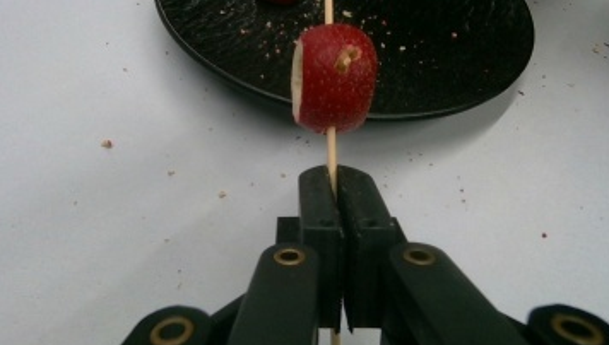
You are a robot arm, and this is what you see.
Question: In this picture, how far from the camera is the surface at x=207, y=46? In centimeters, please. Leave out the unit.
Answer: 17

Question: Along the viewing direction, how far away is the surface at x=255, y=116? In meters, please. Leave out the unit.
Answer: 0.18

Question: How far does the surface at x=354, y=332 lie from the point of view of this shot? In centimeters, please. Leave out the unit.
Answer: 11

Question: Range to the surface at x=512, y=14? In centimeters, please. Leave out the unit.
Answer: 21

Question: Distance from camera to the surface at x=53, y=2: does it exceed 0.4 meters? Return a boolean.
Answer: false

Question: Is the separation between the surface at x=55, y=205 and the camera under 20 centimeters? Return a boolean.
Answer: true

